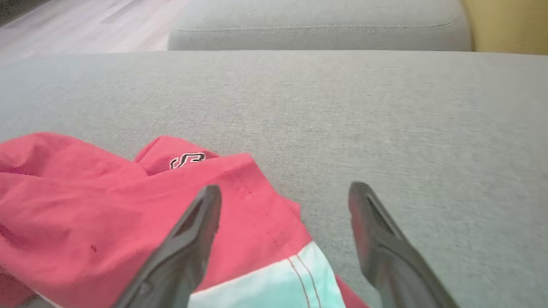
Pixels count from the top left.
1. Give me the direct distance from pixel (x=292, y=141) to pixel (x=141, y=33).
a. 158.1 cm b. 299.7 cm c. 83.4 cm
a.
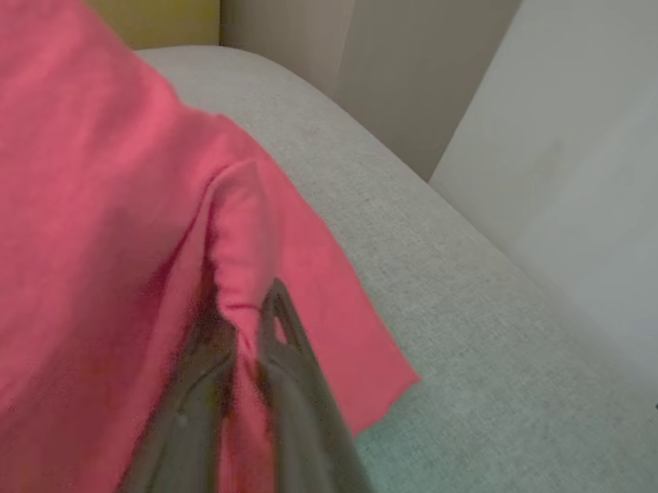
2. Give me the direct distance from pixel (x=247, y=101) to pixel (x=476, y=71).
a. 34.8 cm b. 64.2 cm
a.
